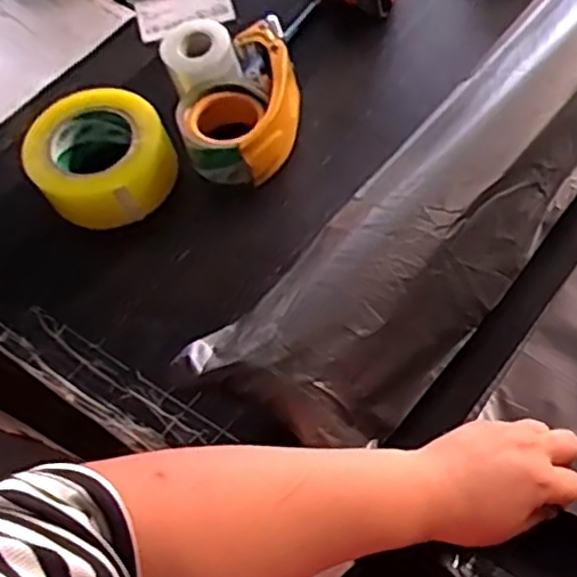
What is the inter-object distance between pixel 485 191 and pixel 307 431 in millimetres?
229

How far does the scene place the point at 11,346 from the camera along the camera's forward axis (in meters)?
0.687

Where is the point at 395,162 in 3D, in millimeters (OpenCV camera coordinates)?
(90, -99, 604)

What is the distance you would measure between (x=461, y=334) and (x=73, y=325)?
0.343m

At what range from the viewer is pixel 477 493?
1.404 ft

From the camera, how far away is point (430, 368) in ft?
1.805

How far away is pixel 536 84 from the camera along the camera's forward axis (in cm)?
60.2

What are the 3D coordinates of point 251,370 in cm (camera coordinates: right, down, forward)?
(-2.4, 5.9, 51.1)

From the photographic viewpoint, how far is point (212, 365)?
0.534 metres

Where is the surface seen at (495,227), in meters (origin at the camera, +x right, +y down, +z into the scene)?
(0.165, -0.047, 0.564)

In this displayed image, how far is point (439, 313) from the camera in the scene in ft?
1.785

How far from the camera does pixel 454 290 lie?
55.1 centimetres

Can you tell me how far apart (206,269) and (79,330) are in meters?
0.123

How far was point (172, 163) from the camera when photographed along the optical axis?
745mm

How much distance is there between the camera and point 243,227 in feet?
2.311

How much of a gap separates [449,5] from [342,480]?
0.596 meters

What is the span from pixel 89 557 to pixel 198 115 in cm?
49.2
